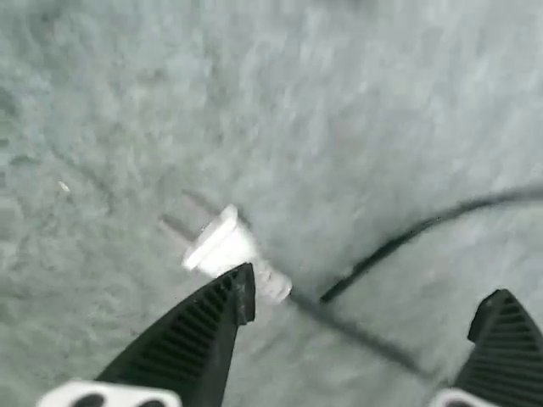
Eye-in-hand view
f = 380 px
distance from pixel (201, 112) to pixel (33, 279)?
1: 9.0 cm
2: 4.2 cm
1
what is distance between pixel (163, 136) and pixel (343, 272)
1: 18.8 cm
2: 6.4 cm
3: 13.1 cm
4: 9.2 cm
4
is pixel (343, 272) nearer to camera compared to pixel (201, 112)
1: No
2: Yes
1
I'm trying to figure out if pixel (4, 45) or pixel (262, 242) is closer to the camera. Which?
1: pixel (4, 45)
2: pixel (262, 242)
1
Who's farther from the camera here, pixel (163, 136) or pixel (440, 233)?
1: pixel (163, 136)
2: pixel (440, 233)
2
